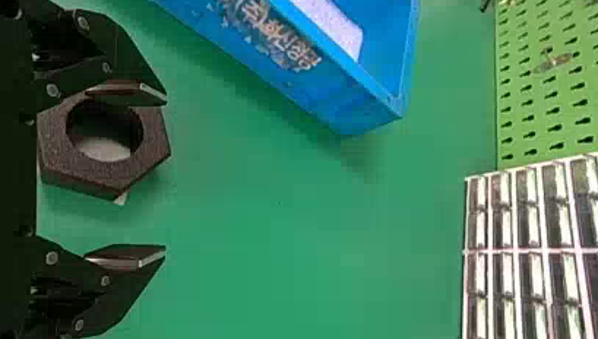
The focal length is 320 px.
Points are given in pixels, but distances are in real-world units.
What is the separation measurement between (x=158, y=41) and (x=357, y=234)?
1.117ft

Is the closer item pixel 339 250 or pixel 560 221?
pixel 339 250

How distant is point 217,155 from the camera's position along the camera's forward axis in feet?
1.116

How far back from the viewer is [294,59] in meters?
0.361

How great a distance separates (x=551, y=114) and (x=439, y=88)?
0.303 m

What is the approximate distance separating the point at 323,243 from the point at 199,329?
17.7cm

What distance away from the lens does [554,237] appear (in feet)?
1.627

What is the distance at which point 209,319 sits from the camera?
29.8cm

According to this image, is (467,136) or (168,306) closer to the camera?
(168,306)

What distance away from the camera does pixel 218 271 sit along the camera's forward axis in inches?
12.35

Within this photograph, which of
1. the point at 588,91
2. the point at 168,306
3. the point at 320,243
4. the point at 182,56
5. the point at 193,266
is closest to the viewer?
the point at 168,306

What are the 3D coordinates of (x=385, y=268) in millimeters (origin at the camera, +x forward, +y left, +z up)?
(464, -128, -147)

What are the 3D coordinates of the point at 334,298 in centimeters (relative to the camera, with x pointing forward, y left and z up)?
(39.5, -4.4, -16.4)

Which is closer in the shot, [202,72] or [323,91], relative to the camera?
[202,72]

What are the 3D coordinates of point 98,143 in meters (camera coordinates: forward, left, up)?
(0.270, 0.172, 0.022)

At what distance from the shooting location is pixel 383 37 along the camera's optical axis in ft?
1.601

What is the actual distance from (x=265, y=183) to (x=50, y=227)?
0.201 m

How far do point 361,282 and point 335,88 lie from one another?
262 millimetres

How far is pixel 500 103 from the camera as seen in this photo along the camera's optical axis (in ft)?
2.838

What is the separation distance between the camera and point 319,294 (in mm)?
383

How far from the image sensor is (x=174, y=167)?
12.20 inches

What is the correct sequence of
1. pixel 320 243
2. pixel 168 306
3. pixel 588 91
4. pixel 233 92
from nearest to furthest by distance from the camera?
pixel 168 306, pixel 233 92, pixel 320 243, pixel 588 91

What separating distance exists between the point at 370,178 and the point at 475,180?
305 mm
